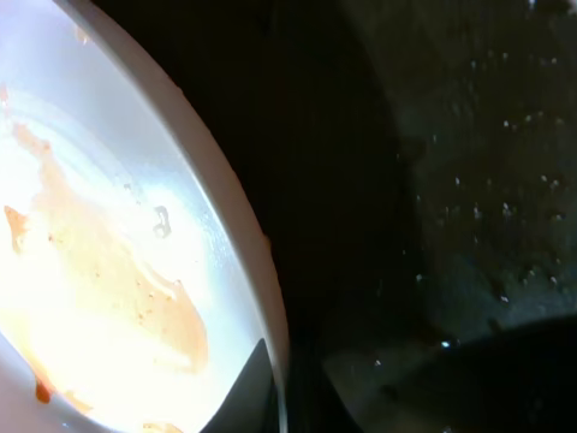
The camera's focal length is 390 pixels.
Tell me how far into the scene the spot at pixel 156,75 sits, measured from the camera. (Unit: millimeters) Roughly 81 millimetres.
I want to know how far the spot at pixel 262,261 is from the camera. (Unit: millimeters) Roughly 84 millimetres.
Where along the depth axis is the spot at pixel 250,185, counting from the camera in millimeters? Roughly 84 millimetres.
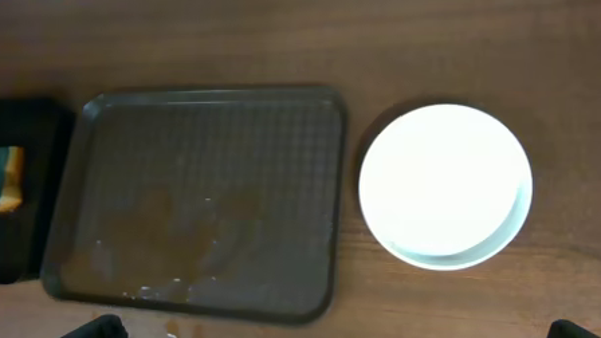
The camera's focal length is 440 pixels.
Tell me how far into the scene the spot at pixel 187,323 sits, measured from the camera. (Unit: millimeters) Roughly 543 millimetres.
I want to know how far the spot at pixel 212,315 is from the camera. (Unit: millimeters) Roughly 536 millimetres.
Where along the depth axis is the spot at pixel 247,83, counting from the camera in millimeters? Roughly 623 millimetres.
